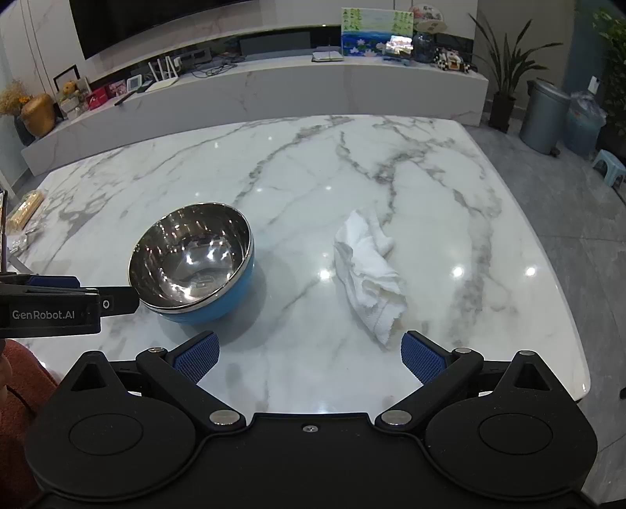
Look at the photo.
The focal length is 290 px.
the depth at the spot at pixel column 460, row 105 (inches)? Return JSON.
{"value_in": 48.9}
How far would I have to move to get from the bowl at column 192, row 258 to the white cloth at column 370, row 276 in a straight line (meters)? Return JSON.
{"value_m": 0.185}
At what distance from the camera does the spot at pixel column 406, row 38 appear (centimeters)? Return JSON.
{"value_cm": 112.9}
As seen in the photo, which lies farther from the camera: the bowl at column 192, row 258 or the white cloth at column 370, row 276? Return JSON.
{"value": "bowl"}
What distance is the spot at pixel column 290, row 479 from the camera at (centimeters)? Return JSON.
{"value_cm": 4.0}
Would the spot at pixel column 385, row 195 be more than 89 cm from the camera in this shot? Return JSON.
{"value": false}
